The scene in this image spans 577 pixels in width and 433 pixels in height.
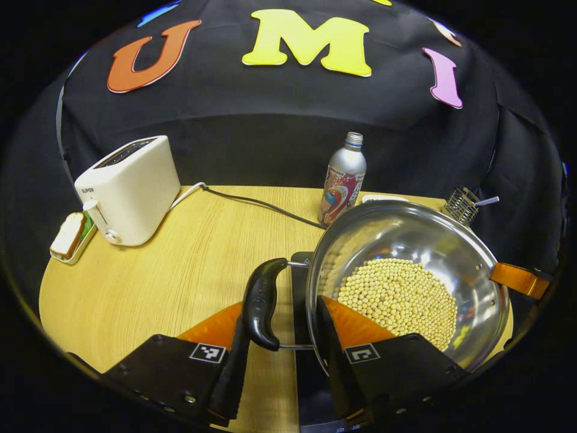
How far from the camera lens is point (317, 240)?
0.323m

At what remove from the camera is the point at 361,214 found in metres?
0.210

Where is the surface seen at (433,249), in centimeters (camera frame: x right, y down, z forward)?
(21.7, 5.6, 22.5)

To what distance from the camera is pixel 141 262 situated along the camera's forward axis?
0.800ft

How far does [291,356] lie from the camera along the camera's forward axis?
0.530ft

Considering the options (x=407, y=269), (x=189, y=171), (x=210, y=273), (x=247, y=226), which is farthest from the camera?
(x=189, y=171)

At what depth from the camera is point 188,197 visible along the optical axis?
0.398 metres

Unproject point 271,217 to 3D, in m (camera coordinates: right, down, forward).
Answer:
(-0.032, 0.002, 0.362)

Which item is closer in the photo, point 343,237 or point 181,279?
point 343,237

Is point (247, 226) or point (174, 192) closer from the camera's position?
point (247, 226)

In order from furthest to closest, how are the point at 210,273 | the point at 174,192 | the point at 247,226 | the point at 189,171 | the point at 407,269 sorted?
the point at 189,171 → the point at 174,192 → the point at 247,226 → the point at 210,273 → the point at 407,269

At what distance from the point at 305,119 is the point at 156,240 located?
1.565 ft

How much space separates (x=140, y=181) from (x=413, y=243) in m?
0.442

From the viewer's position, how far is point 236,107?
0.428m

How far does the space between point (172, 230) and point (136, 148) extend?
0.678 ft

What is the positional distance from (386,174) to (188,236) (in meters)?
0.563

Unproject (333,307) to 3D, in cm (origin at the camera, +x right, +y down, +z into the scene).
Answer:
(3.3, 7.6, 12.4)

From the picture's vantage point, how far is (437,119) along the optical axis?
1.294 feet

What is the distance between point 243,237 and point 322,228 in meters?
0.142

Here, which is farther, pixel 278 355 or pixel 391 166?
pixel 391 166

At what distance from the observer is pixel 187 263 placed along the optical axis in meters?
0.260

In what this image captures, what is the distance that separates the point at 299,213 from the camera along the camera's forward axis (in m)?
0.375

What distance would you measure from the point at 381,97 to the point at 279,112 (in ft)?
0.970
